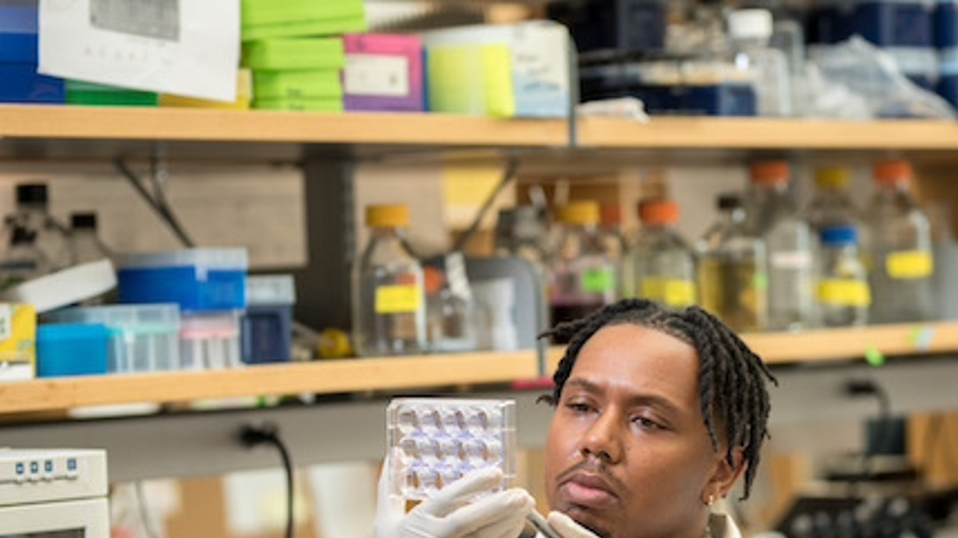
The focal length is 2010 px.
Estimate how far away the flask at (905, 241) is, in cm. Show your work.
Opposite edges: (897, 159), (904, 322)
Physical span ≈ 26.9 cm
Span in pixels = √((904 − 897)² + (322 − 159)²) = 163 px
Depth = focal length × physical span / span in pixels = 2010 × 26.9 / 163 = 331.7 cm
